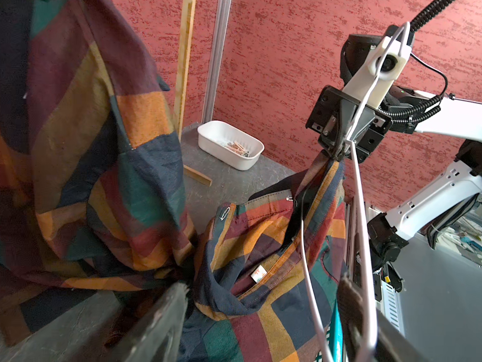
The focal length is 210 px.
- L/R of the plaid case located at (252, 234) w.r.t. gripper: Left
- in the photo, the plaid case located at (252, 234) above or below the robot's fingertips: Above
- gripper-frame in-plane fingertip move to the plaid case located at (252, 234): 1.1 centimeters to the left / 9.3 centimeters down
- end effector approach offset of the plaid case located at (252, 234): 13.5 centimeters
